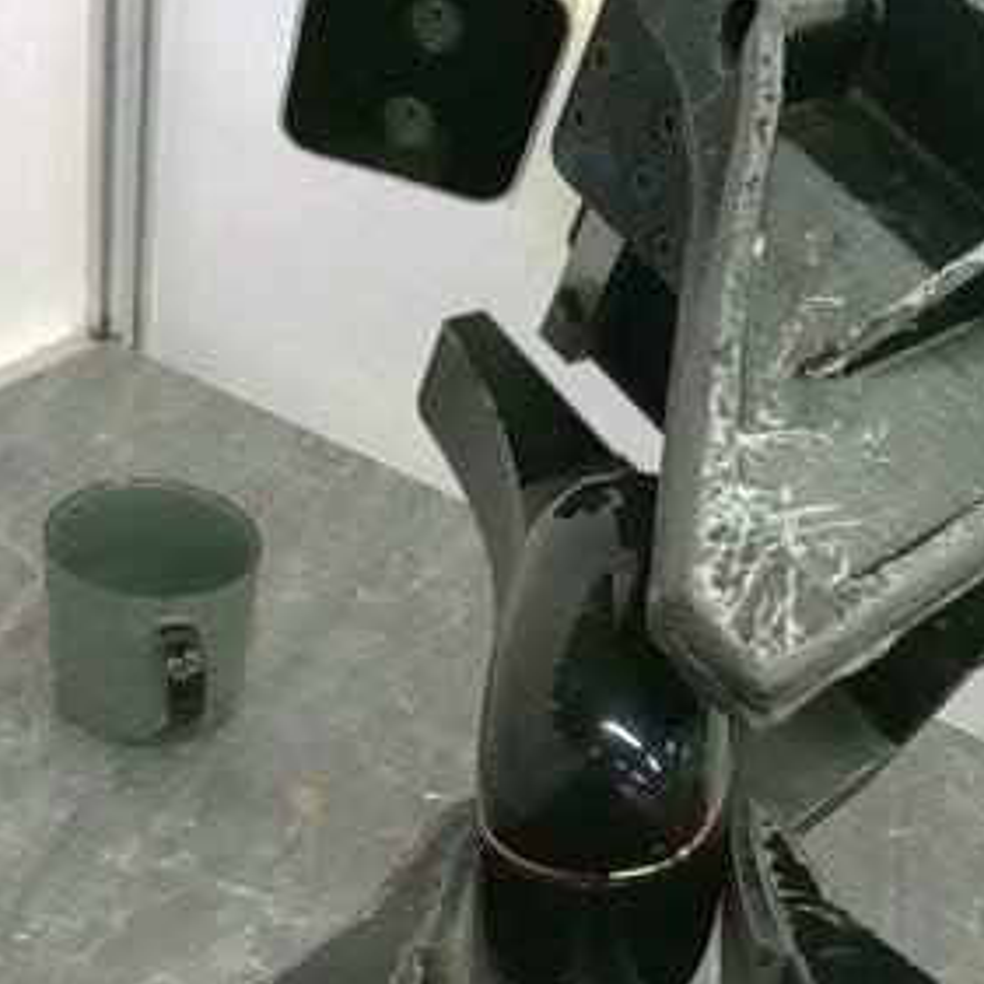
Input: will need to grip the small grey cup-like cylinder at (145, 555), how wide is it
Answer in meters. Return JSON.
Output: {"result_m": 0.081}
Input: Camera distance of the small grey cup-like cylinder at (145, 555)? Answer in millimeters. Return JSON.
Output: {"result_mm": 612}
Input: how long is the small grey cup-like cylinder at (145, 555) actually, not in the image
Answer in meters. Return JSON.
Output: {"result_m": 0.117}
